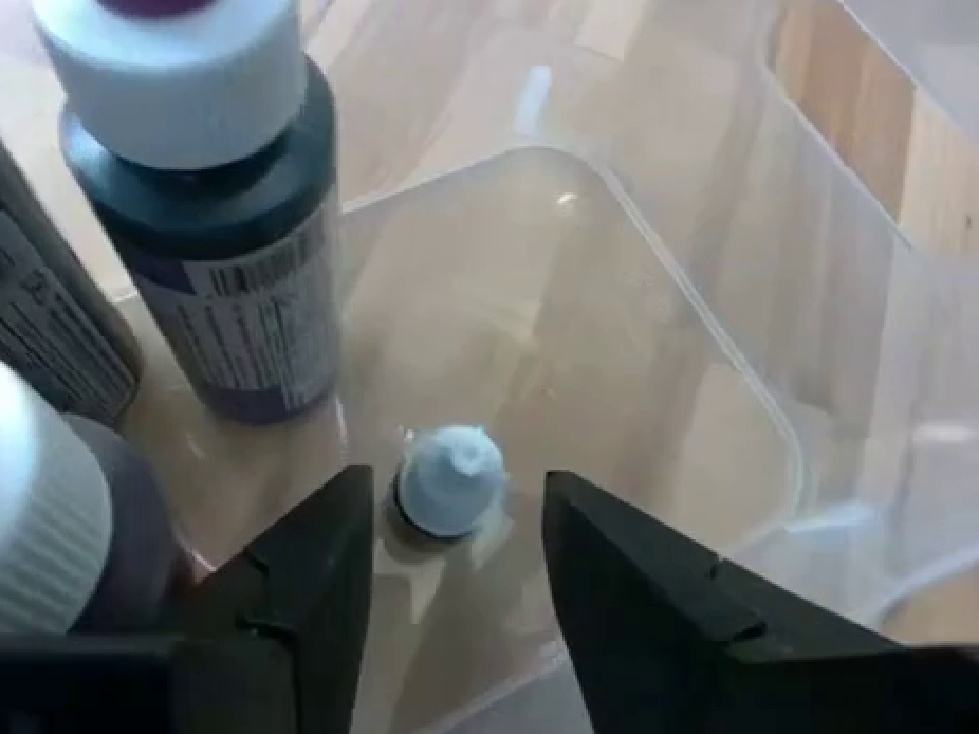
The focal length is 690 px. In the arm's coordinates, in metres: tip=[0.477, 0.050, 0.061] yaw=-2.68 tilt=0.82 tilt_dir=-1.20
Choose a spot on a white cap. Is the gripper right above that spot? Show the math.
White cap: pixel (180, 81)
Going straight down, the gripper lands at: (434, 567)
Offset right in the image ≈ -0.040 m
Offset up in the image ≈ 0.030 m
Image right, in the arm's axes = (cos(yaw), sin(yaw)) = (cos(-2.68), sin(-2.68)) = (-0.895, -0.445)
Image up, in the arm's axes = (-sin(yaw), cos(yaw)) = (0.445, -0.895)
Move = offset right × image right + offset up × image up = -0.040 × (-0.895, -0.445) + 0.030 × (0.445, -0.895) = (0.049, -0.009) m
New position = tip + move = (0.477, 0.050) + (0.049, -0.009) = (0.526, 0.041) m
Length of the move = √(0.049² + (-0.009)²) = 0.050 m
Lined up (within 0.02 m)? 0.050 ≥ 0.02, so no
